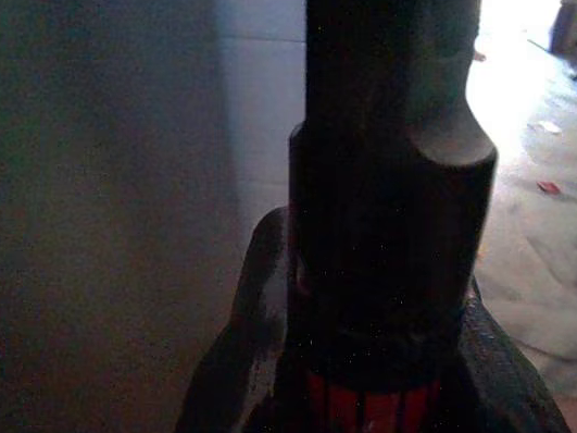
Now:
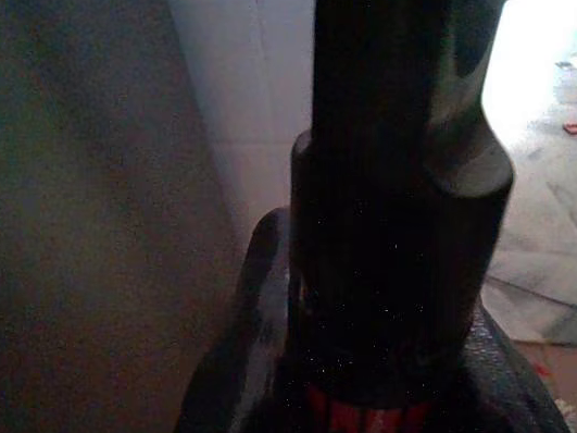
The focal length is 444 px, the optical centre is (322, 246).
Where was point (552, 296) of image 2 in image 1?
[536, 346]
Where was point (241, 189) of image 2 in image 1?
[250, 226]
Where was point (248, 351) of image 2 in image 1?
on the gripper
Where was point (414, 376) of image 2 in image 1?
on the gripper
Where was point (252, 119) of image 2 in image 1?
[272, 159]
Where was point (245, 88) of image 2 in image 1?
[269, 129]
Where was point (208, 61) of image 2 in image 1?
[235, 100]
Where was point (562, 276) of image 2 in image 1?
[544, 327]
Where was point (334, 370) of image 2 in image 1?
on the gripper
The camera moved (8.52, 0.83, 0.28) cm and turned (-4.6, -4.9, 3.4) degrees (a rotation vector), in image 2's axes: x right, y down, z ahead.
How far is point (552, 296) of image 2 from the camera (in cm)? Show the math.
In image 1: (536, 346)
Lens distortion: small
Without the rotation = (536, 346) rotated by (4.6, 4.9, -3.4) degrees = (586, 299)
Shift in x = 586 - 552 = 34 px
Pixels from centre = 586 - 322 = 264 px
Depth = (focal length × move right - pixels from centre × move ahead) / shift = (444 × 8.52 - 264 × 0.28) / 34 = (3782.88 - 73.92) / 34 = 3708.96 / 34 = 109.1 cm
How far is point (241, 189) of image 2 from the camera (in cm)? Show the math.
In image 1: (250, 226)
Lens distortion: small
Without the rotation = (250, 226) rotated by (4.6, 4.9, -3.4) degrees = (286, 194)
Shift in x = 286 - 241 = 45 px
Pixels from centre = 286 - 322 = -36 px
Depth = (focal length × move right - pixels from centre × move ahead) / shift = (444 × 8.52 - (-36) × 0.28) / 45 = (3782.88 - (-10.08)) / 45 = 3792.96 / 45 = 84.3 cm
